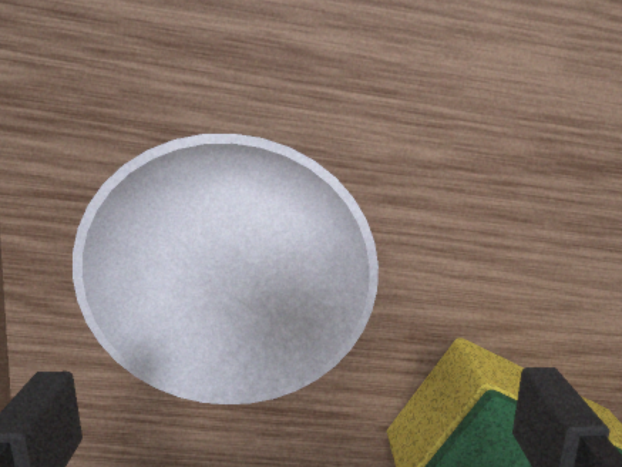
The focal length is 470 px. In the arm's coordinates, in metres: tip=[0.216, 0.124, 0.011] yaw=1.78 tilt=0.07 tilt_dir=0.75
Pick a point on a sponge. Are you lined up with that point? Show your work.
Sponge: pixel (477, 416)
Spot straight below the gripper: (293, 258)
Gap right in the picture ≈ 0.064 m
Gap up in the picture ≈ -0.046 m
Picture right, in the arm's axes = (cos(yaw), sin(yaw)) = (cos(1.78), sin(1.78)) = (-0.208, 0.978)
Picture up, in the arm's axes = (-sin(yaw), cos(yaw)) = (-0.978, -0.208)
Move = gap right × picture right + gap up × picture up = 0.064 × (-0.208, 0.978) + (-0.046) × (-0.978, -0.208) = (0.032, 0.072) m
New position = tip + move = (0.216, 0.124) + (0.032, 0.072) = (0.248, 0.196) m
Length of the move = √(0.032² + 0.072²) = 0.079 m
Lined up (within 0.02 m)? 0.079 ≥ 0.02, so no
